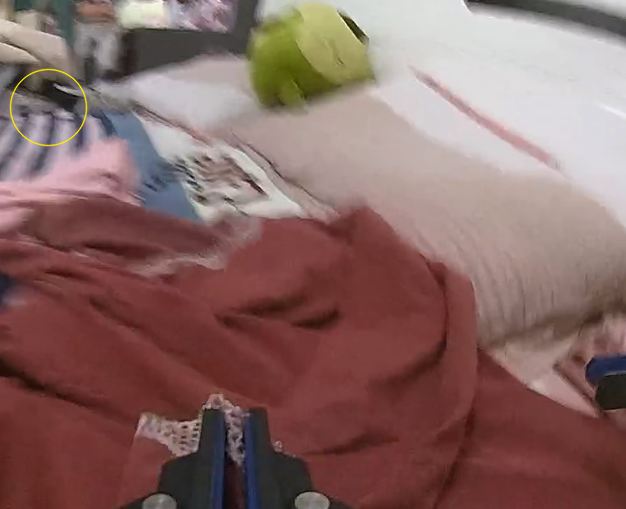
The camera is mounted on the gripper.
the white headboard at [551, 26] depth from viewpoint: 595 mm
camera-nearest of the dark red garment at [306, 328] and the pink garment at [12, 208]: the dark red garment
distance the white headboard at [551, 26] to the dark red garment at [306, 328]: 707 mm
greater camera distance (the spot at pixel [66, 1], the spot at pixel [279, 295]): the spot at pixel [66, 1]
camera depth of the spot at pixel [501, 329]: 303 mm
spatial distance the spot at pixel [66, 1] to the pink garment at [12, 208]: 2566 mm
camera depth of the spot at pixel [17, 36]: 1270 mm
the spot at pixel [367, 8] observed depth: 957 mm
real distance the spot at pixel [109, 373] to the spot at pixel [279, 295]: 132 mm
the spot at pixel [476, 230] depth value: 343 mm
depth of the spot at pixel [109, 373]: 192 mm
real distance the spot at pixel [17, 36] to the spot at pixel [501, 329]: 1877 mm
